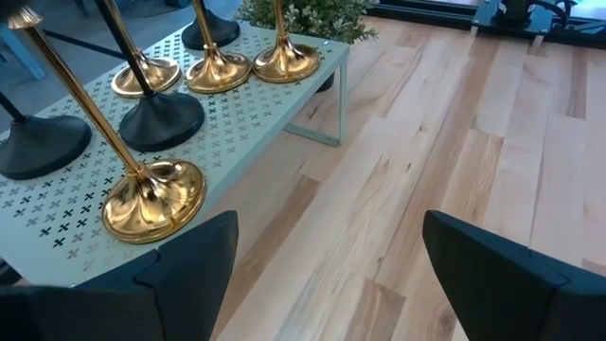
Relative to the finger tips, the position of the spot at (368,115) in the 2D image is higher.
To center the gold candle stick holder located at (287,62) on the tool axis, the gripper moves 2.8cm left and 5.5cm up.
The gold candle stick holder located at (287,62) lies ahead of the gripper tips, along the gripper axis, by 21.9cm.
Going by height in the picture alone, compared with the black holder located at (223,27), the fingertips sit lower.
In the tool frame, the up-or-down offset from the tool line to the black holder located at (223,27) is 9.5cm up.
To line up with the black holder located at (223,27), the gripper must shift left.
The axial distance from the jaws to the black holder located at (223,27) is 30.4cm.
